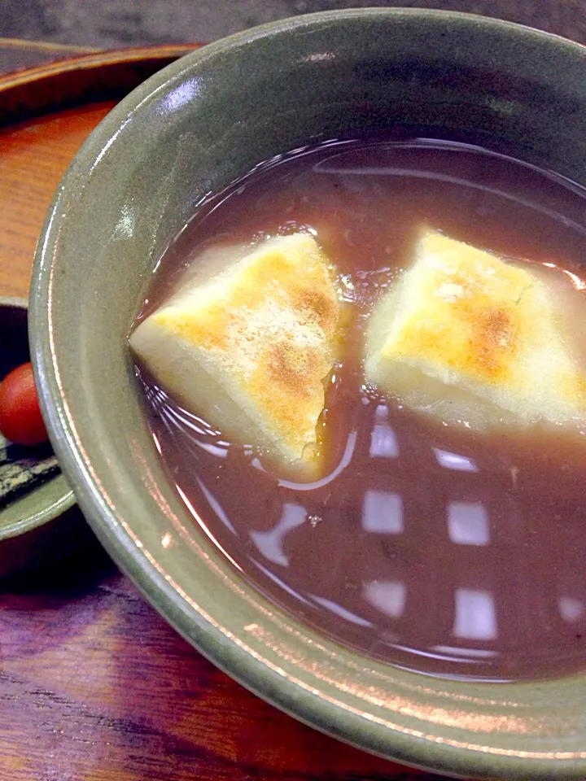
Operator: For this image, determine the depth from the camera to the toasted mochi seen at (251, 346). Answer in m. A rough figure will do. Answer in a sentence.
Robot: Seen from the camera, the toasted mochi seen at (251, 346) lies at a depth of 0.20 metres.
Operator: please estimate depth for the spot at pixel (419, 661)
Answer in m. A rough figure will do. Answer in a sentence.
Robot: The spot at pixel (419, 661) appears at a camera distance of 0.18 metres.
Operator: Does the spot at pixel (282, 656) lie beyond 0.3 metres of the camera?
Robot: No
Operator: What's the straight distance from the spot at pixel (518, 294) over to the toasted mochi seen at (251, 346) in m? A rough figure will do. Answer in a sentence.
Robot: Between the spot at pixel (518, 294) and the toasted mochi seen at (251, 346), the distance is 0.06 metres.
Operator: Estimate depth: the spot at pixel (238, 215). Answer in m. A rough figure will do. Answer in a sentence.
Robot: The spot at pixel (238, 215) is at a depth of 0.22 metres.
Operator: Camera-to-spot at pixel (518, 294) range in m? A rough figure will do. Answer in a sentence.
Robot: In this image, the depth of the spot at pixel (518, 294) is roughly 0.21 metres.
